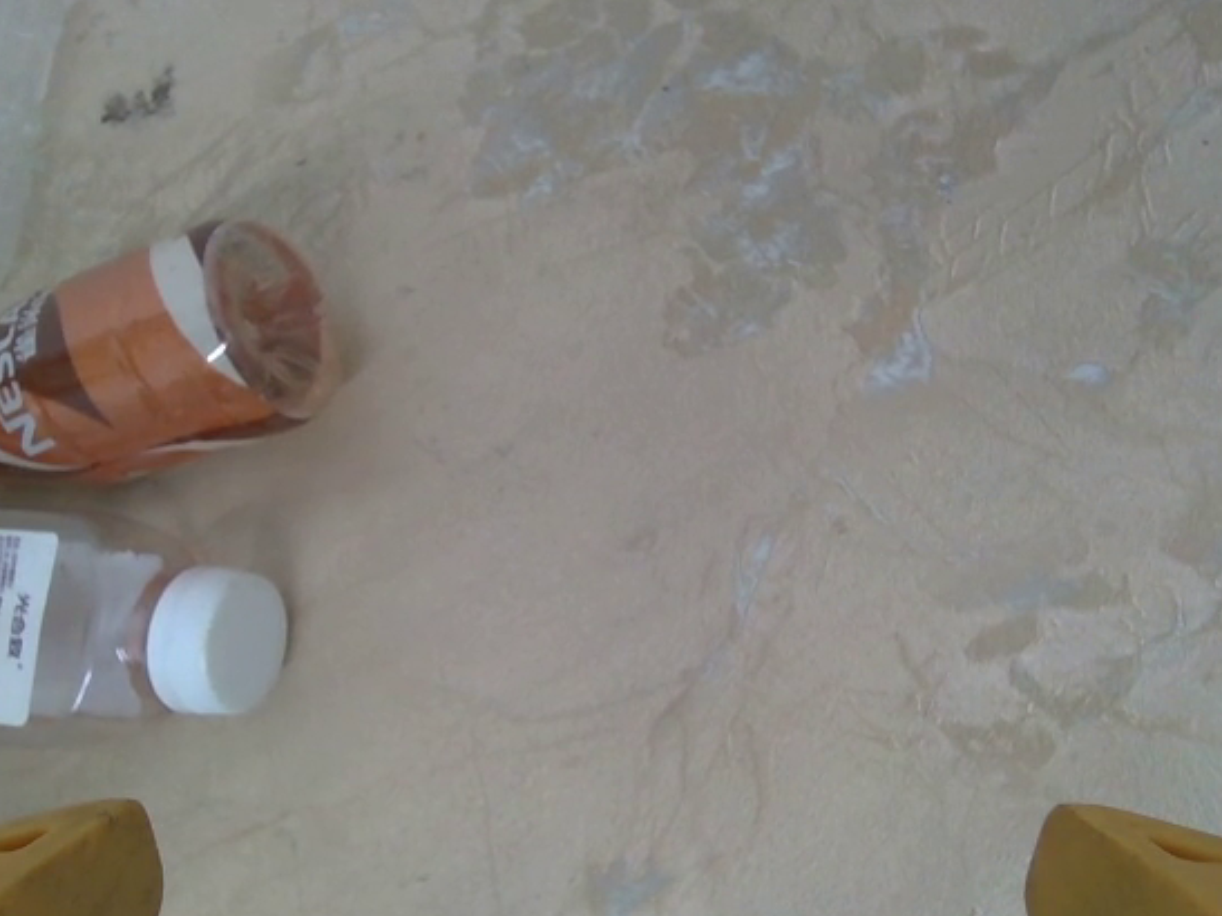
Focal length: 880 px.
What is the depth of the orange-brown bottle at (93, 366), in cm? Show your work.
True size ≈ 5.6 cm
Edges: (64, 279), (130, 476)
Size in the image = sqrt((130 - 64)^2 + (476 - 279)^2) = 208 px
Distance from the camera = focal length * true size / size in the image = 880 * 5.6 / 208 = 23.7 cm
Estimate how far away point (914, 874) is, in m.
0.219
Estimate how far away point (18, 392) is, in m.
0.230
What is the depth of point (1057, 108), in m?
0.243
